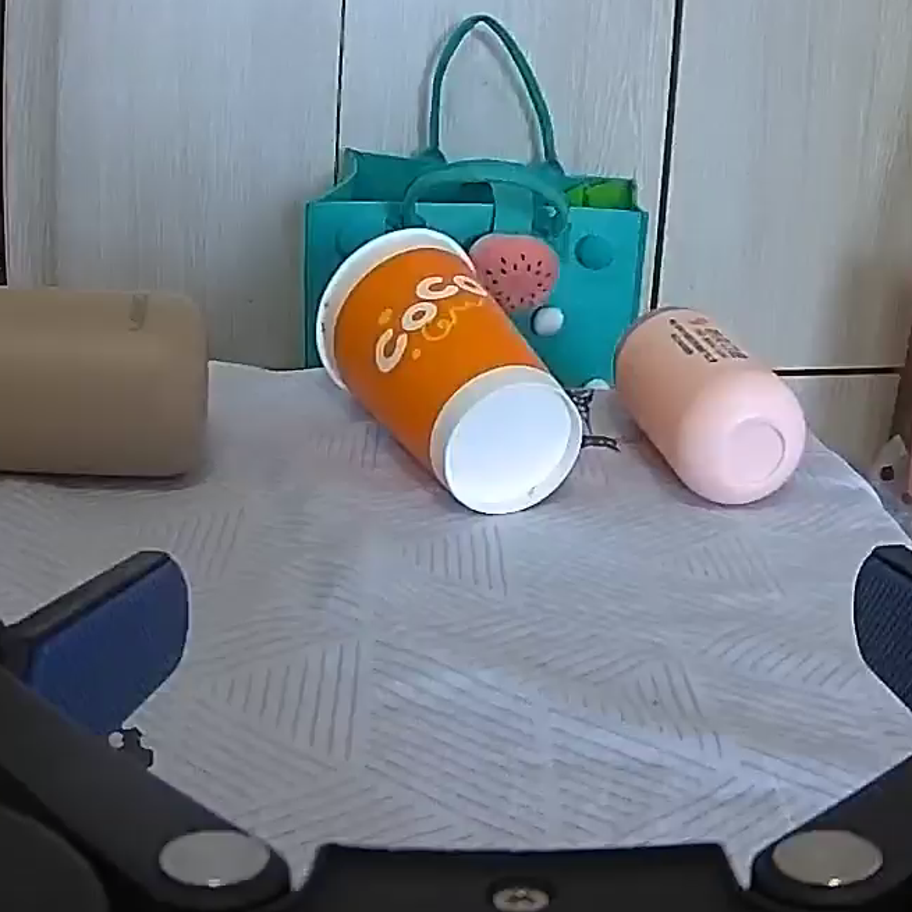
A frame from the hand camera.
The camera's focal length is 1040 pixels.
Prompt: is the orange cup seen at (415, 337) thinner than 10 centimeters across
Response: yes

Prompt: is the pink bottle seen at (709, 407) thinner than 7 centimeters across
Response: yes

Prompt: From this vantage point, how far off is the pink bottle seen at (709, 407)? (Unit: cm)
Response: around 42 centimeters

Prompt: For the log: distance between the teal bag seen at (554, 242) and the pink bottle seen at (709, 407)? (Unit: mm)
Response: around 484 millimeters

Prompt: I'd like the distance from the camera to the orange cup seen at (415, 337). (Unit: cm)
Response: around 43 centimeters

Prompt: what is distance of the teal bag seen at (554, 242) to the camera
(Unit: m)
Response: around 0.89 meters

